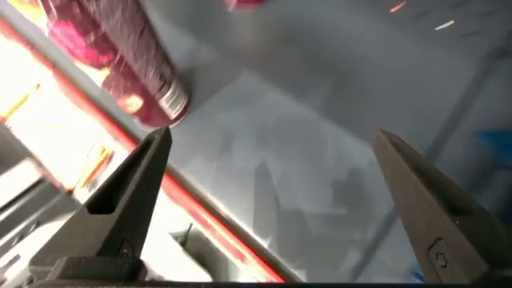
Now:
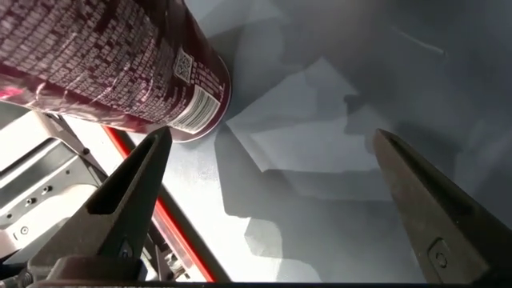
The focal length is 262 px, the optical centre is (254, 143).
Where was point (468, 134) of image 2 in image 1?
[324, 94]
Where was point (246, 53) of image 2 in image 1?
[199, 77]
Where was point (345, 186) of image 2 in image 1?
[265, 132]
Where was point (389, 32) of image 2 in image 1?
[275, 55]
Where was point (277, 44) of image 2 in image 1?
[216, 70]
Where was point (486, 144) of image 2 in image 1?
[333, 97]
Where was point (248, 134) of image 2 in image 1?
[206, 117]
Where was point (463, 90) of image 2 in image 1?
[317, 75]
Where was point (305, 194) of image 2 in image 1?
[243, 141]
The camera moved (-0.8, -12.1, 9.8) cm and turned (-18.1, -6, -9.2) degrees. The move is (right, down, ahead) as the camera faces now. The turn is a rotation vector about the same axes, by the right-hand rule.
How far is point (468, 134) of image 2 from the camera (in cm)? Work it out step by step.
Match in image 1: (324, 94)
Lens distortion: small
With the camera's turn undone = (324, 94) rotated by (18.1, 6, 9.2) degrees = (380, 13)
Disparity in y = 13 − 134 = -121 px
Pixels from centre = 13 − 143 = -130 px
Depth = (focal length × move down − pixels from centre × move ahead) / disparity = (262 × (-12.1) − (-130) × 9.8) / (-121) = (-3170.2 − (-1274)) / (-121) = -1896.2 / (-121) = 15.7 cm
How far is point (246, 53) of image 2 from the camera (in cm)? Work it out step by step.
Match in image 1: (199, 77)
Lens distortion: small
With the camera's turn undone = (199, 77) rotated by (18.1, 6, 9.2) degrees = (241, -27)
Disparity in y = -27 − 53 = -80 px
Pixels from centre = -27 − 143 = -170 px
Depth = (focal length × move down − pixels from centre × move ahead) / disparity = (262 × (-12.1) − (-170) × 9.8) / (-80) = (-3170.2 − (-1666)) / (-80) = -1504.2 / (-80) = 18.8 cm
